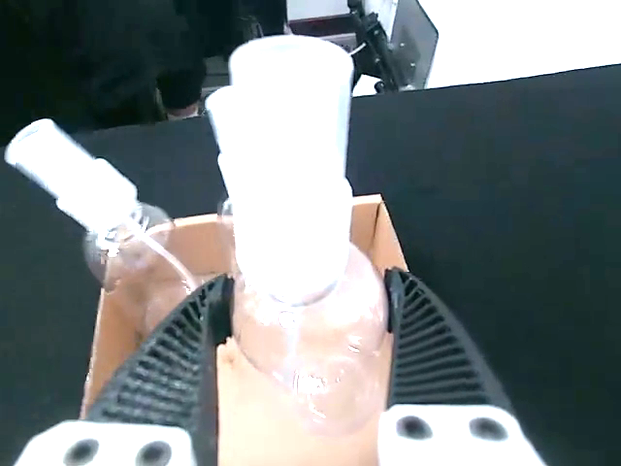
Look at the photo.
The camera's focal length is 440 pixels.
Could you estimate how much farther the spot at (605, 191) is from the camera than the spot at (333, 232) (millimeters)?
The spot at (605, 191) is farther by 216mm.

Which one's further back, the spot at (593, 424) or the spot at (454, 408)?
Probably the spot at (593, 424).

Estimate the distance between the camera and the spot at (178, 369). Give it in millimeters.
It's about 96mm away.

